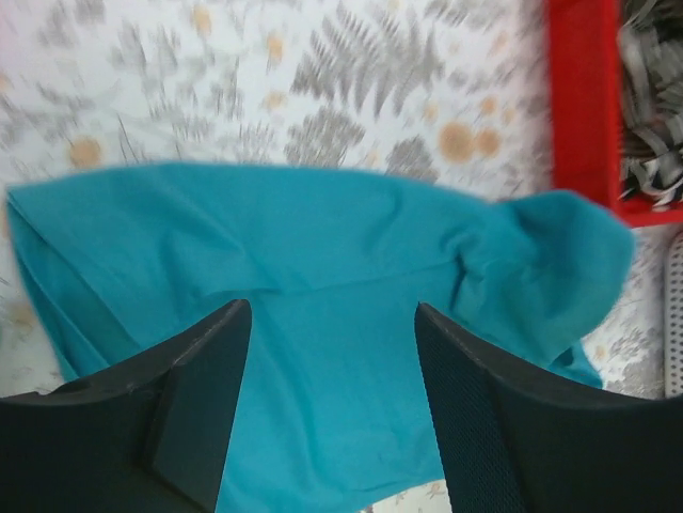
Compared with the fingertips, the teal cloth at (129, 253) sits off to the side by 143 millimetres left.
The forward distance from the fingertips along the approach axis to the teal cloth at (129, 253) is 109 millimetres.
